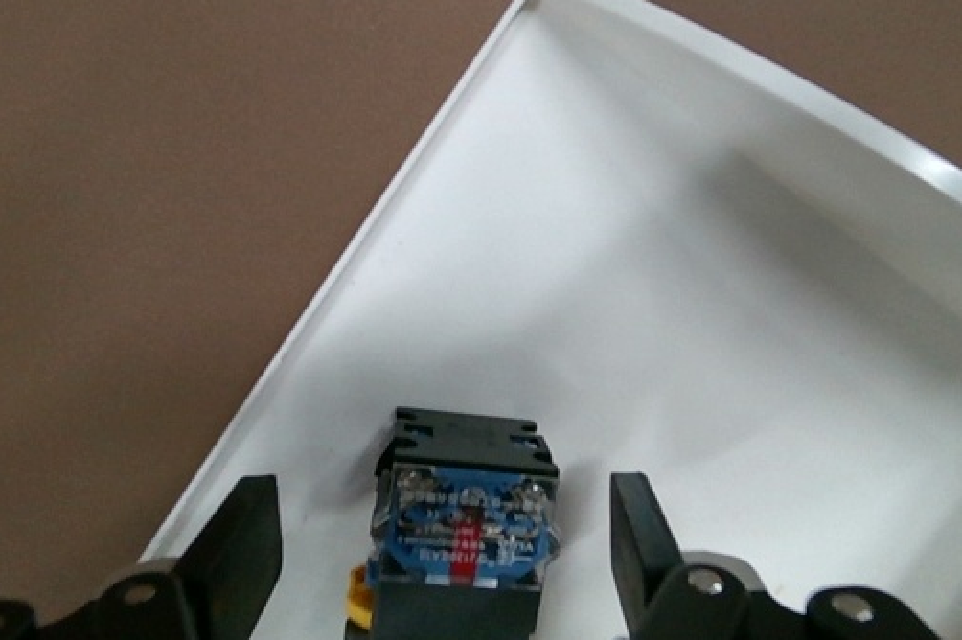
In the tool frame, the up-or-down offset from the tool line to the open drawer at pixel x=681, y=328 is 3.5 centimetres up.
The sideways correction needed to align the end effector with the button at pixel x=460, y=522 is 0.4 centimetres right.
For alignment with the open drawer at pixel x=681, y=328, the direction of travel is right.
